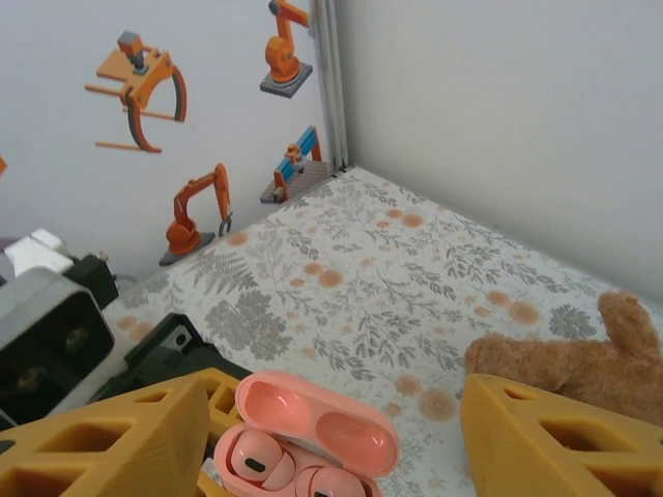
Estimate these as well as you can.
How far is the fuzzy brown teddy at (613, 375) from where the fingertips are? Roughly is fine. Spell it out.
Seventeen inches

Which way in the onboard image, up or down, gets the tool pointing at the lid at (282, 404)?
Down

Lining up with the tiny salmon-pink plastic earbud at (259, 460) — what's the left/right and up/down move for the gripper? Roughly is fine. Spell it out.
Left: one inch and down: two inches

